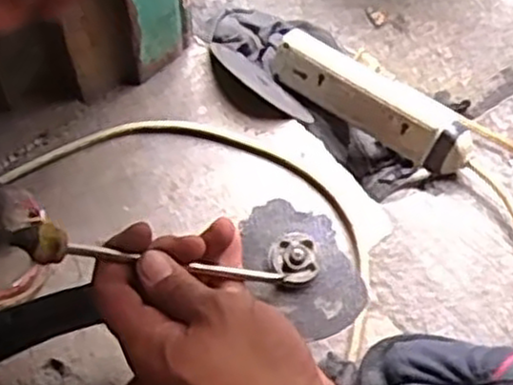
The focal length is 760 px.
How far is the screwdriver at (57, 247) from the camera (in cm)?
40.3
